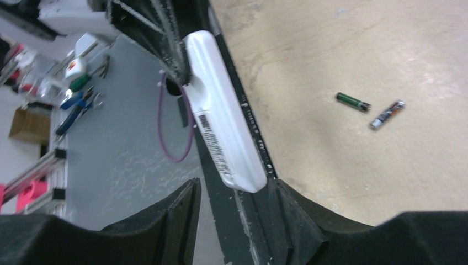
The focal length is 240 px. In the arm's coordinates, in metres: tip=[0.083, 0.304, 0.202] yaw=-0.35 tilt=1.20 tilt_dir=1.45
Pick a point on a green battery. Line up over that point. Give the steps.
Green battery: pixel (353, 102)
Going straight down, the gripper lands at: (310, 197)
Error right in the image ≈ 0.066 m
Error up in the image ≈ 0.114 m
Image right, in the arm's axes = (cos(yaw), sin(yaw)) = (cos(-0.35), sin(-0.35)) = (0.939, -0.343)
Image up, in the arm's axes = (-sin(yaw), cos(yaw)) = (0.343, 0.939)
Move = error right × image right + error up × image up = 0.066 × (0.939, -0.343) + 0.114 × (0.343, 0.939) = (0.101, 0.084) m
New position = tip + move = (0.083, 0.304) + (0.101, 0.084) = (0.184, 0.388) m
Length of the move = √(0.101² + 0.084²) = 0.131 m
Lined up already (within 0.02 m)? 0.131 ≥ 0.02, so no
